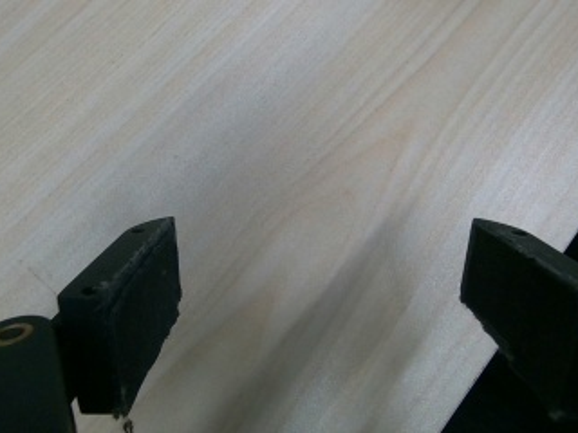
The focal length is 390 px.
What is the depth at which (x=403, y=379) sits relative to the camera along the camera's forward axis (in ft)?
0.43

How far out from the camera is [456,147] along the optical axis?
146mm

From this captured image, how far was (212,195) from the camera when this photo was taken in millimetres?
140

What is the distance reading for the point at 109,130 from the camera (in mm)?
142

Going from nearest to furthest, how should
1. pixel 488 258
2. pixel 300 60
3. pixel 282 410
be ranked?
pixel 488 258 < pixel 282 410 < pixel 300 60

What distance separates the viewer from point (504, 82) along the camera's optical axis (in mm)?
147

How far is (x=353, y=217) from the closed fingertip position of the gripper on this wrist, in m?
0.03

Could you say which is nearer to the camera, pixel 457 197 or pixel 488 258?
pixel 488 258

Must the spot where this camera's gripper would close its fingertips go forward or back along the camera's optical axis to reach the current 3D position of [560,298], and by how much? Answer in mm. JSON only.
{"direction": "back", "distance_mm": 44}

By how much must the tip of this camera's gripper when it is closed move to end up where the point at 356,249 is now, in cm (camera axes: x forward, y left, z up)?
(2.6, -1.4, -0.5)

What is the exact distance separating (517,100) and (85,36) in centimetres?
16.5

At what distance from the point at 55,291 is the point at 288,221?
83 millimetres

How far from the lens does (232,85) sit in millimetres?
147

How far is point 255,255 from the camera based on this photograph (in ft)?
0.45

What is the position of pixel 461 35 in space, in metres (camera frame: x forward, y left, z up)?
(0.149, -0.066, 0.070)

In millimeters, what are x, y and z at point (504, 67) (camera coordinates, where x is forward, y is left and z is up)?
(148, -82, 57)

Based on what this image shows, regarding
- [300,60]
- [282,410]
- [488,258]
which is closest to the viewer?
[488,258]

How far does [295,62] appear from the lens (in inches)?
5.87

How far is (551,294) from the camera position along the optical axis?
7.0 cm

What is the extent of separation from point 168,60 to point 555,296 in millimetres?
142

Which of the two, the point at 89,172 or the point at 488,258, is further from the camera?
the point at 89,172

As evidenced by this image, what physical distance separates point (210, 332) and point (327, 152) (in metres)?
0.08

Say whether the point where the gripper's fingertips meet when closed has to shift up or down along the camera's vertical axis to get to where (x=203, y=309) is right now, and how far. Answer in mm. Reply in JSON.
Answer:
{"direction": "down", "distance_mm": 25}

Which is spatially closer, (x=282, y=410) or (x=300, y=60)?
(x=282, y=410)

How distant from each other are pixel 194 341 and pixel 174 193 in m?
0.05

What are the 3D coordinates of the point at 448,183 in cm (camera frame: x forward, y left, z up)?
(14.4, -5.9, 1.2)

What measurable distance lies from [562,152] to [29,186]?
19.7 centimetres
